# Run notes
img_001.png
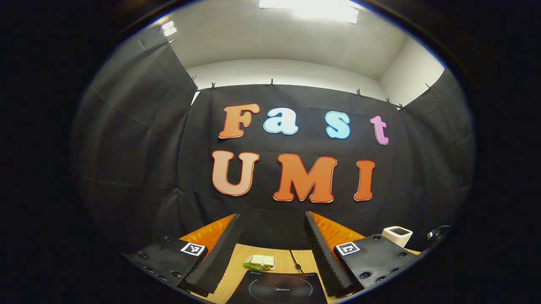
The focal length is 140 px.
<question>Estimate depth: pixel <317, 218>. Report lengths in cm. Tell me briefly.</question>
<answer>Maybe 11.7 cm.</answer>
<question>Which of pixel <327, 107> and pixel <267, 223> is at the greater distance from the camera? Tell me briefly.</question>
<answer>Pixel <327, 107>, it's more distant.</answer>
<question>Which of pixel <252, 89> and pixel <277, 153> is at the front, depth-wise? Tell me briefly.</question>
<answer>Pixel <277, 153> is closer.</answer>
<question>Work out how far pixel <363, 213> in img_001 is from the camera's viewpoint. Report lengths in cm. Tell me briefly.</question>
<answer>I'd say 58.4 cm.</answer>
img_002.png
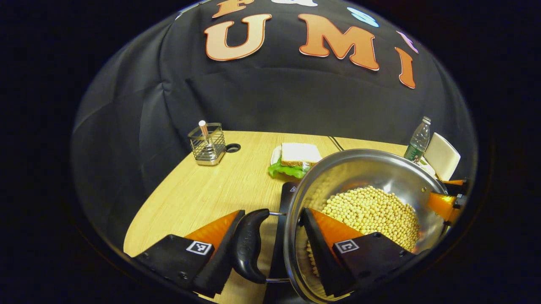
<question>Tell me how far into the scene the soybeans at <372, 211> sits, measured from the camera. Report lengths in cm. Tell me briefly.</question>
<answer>15.1 cm, roughly.</answer>
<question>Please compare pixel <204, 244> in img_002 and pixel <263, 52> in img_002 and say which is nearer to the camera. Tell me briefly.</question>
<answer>Pixel <204, 244> in img_002 sits closer.</answer>
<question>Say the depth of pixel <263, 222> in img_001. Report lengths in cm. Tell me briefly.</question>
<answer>It's roughly 68.5 cm from the lens.</answer>
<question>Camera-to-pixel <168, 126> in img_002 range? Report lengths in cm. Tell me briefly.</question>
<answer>That's 57.3 cm.</answer>
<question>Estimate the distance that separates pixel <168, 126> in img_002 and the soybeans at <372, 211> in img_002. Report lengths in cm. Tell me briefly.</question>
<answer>It comes to 87.6 cm.</answer>
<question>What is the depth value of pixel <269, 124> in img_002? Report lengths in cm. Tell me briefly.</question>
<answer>I'd say 64.2 cm.</answer>
